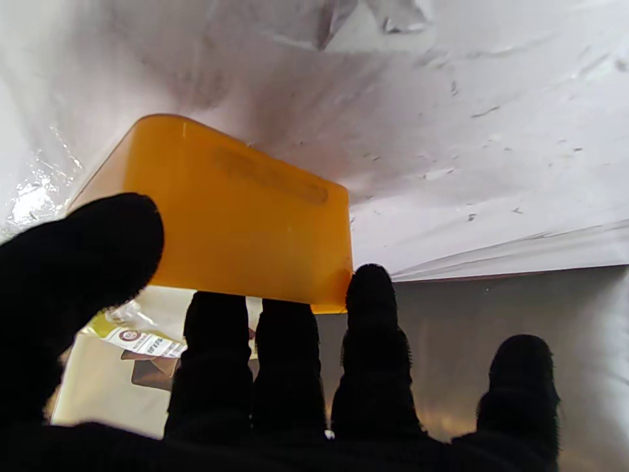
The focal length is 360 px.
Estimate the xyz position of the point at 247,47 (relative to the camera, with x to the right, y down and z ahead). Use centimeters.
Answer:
(-1.8, -5.0, 9.5)

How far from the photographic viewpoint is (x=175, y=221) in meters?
0.102

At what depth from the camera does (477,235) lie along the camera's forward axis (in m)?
0.255

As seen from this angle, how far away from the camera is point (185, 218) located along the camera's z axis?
0.105 metres

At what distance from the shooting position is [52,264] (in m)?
0.060

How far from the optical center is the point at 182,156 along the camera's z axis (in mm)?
109

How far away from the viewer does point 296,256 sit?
0.432ft

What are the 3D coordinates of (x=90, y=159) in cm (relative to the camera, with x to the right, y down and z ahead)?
(-10.1, -3.4, 15.3)

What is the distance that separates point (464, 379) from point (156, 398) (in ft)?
1.769

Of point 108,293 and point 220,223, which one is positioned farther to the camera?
point 220,223

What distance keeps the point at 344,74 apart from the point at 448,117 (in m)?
0.042

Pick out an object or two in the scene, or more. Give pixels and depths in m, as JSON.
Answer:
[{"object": "box", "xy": [239, 210], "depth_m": 0.119}]

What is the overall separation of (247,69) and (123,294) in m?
0.071

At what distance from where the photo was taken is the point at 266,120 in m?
0.126

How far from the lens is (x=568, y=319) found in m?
0.359

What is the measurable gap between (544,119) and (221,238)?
0.377ft

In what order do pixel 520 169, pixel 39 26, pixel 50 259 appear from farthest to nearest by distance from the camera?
pixel 520 169
pixel 39 26
pixel 50 259

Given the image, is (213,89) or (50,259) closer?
(50,259)
